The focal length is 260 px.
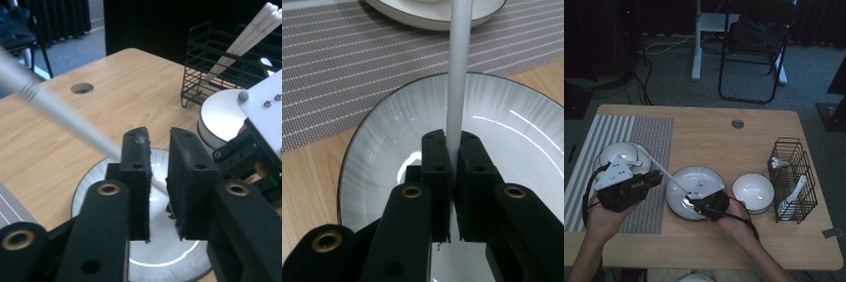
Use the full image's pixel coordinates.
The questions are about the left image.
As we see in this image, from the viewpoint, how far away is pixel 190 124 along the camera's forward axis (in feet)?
1.53

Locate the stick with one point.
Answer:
[13,82]

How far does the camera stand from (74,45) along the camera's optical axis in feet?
7.70

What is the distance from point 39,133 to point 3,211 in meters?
0.16

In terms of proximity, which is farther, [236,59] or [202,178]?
[236,59]

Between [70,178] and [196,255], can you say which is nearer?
[196,255]

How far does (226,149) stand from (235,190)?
16.1 cm

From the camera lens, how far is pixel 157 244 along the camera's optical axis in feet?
0.92

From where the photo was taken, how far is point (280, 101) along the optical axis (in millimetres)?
154

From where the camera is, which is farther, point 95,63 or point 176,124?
point 95,63

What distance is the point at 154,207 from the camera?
317 mm

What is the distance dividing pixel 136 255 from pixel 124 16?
1.52 m

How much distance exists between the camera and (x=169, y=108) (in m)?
0.50

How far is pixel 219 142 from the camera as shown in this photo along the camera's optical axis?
312 mm

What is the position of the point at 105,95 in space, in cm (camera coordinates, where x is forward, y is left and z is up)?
(53.1, 7.5, 9.4)

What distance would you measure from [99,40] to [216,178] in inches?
102.38

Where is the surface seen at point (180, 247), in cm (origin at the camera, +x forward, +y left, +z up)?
(27.8, -4.3, -11.6)

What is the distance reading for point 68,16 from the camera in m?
2.30
